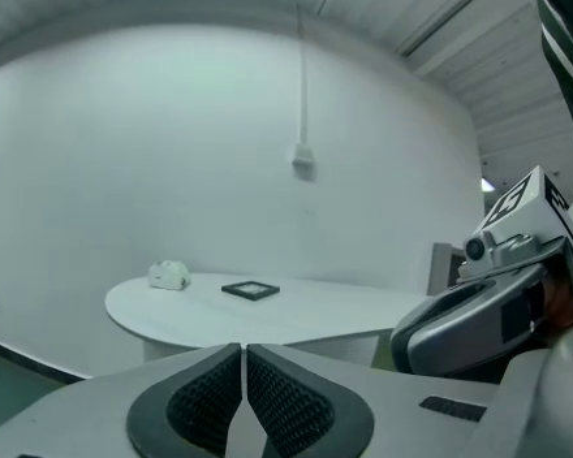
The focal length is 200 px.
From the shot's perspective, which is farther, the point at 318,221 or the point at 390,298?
the point at 318,221

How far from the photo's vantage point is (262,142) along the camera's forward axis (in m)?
0.878

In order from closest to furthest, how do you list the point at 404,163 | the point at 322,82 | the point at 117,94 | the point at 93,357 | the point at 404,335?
the point at 404,335 → the point at 93,357 → the point at 117,94 → the point at 322,82 → the point at 404,163

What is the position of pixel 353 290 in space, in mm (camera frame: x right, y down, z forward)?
(274, 241, 772)

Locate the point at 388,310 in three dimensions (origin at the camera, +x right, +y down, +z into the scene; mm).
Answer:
(301, 223, 528)

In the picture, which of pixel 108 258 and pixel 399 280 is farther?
pixel 399 280

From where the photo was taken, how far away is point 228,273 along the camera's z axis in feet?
2.594

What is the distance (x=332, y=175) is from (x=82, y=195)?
3.912 feet

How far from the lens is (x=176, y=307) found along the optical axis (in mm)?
328

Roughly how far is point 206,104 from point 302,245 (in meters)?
0.800

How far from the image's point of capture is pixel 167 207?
2.369 ft

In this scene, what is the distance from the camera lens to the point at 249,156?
0.854m

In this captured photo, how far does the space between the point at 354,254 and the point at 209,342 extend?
0.902 meters

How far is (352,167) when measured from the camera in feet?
3.388

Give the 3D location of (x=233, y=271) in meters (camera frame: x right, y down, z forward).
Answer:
(-0.221, 0.181, 0.802)

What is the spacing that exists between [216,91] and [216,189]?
50.3cm

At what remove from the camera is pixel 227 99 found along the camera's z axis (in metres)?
0.835

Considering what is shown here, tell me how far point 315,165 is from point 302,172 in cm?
8.0

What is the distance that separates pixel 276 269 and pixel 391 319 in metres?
0.523

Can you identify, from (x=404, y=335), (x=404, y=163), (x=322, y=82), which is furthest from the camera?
(x=404, y=163)

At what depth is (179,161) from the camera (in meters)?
0.749

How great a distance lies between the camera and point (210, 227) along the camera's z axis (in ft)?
2.558
